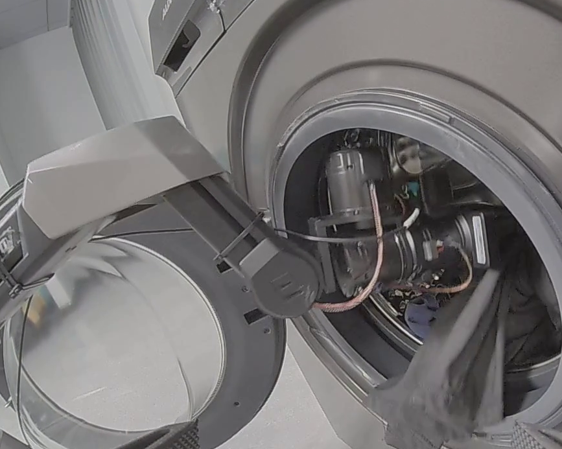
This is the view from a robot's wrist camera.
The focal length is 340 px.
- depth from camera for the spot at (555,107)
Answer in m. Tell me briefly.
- In this image, the depth of the spot at (555,107) is roughly 0.110 metres.
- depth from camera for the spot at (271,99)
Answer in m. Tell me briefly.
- In this image, the depth of the spot at (271,99) is roughly 0.284 metres.
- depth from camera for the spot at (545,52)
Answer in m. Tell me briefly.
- In this image, the depth of the spot at (545,52) is roughly 0.102 metres.
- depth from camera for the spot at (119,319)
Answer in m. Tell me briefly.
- In this image, the depth of the spot at (119,319) is roughly 0.409 metres.
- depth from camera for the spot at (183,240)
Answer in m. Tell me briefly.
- In this image, the depth of the spot at (183,240) is roughly 0.396 metres.
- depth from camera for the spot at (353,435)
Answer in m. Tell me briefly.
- In this image, the depth of the spot at (353,435) is roughly 0.534 metres.
